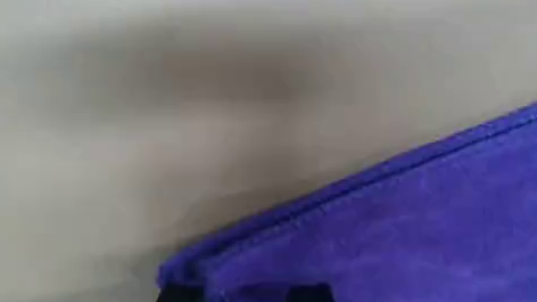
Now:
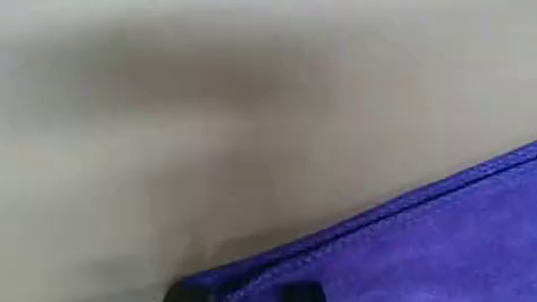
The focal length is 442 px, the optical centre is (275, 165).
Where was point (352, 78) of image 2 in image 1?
[340, 29]
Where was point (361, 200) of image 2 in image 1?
[352, 159]
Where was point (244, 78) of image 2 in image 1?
[228, 28]
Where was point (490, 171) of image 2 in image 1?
[490, 133]
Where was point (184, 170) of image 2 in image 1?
[170, 123]
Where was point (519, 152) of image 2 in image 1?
[521, 112]
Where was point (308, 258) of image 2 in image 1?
[298, 221]
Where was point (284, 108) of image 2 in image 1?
[271, 61]
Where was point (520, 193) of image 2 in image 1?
[522, 155]
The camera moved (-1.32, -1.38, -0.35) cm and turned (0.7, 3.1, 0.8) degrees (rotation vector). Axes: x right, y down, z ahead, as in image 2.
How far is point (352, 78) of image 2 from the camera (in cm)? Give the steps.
In image 1: (340, 29)
Lens distortion: small
Corrected for the turn = (340, 29) rotated by (-0.7, -3.1, -0.8) degrees = (314, 35)
Shift in y = 35 - 78 = -43 px
Pixels from centre = 35 - 165 = -130 px
Depth = (focal length * move down - pixels from centre * move ahead) / shift = (442 * (-1.38) - (-130) * (-0.35)) / (-43) = (-609.96 - 45.5) / (-43) = -655.46 / (-43) = 15.2 cm
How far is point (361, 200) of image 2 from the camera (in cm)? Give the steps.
In image 1: (352, 159)
Lens distortion: small
Corrected for the turn = (352, 159) rotated by (-0.7, -3.1, -0.8) degrees = (328, 164)
Shift in y = 164 - 200 = -36 px
Pixels from centre = 164 - 165 = -1 px
Depth = (focal length * move down - pixels from centre * move ahead) / shift = (442 * (-1.38) - (-1) * (-0.35)) / (-36) = (-609.96 - 0.35) / (-36) = -610.31 / (-36) = 17.0 cm
